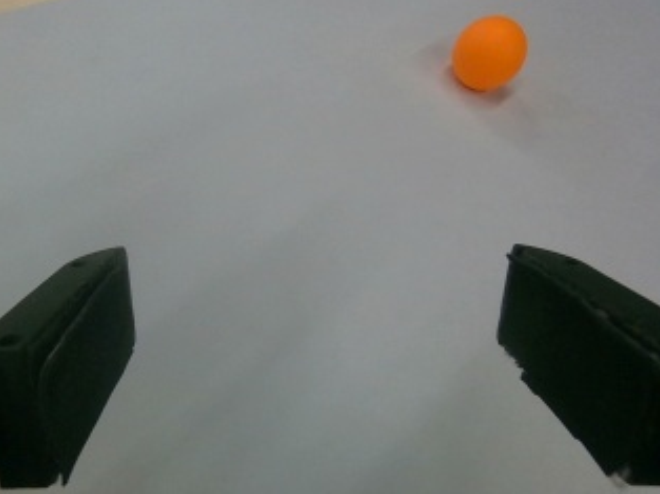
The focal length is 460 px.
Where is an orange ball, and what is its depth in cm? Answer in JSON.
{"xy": [488, 53], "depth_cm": 25.1}
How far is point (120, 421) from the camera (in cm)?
15.7
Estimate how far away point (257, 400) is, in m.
0.167
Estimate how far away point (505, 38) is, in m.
0.247
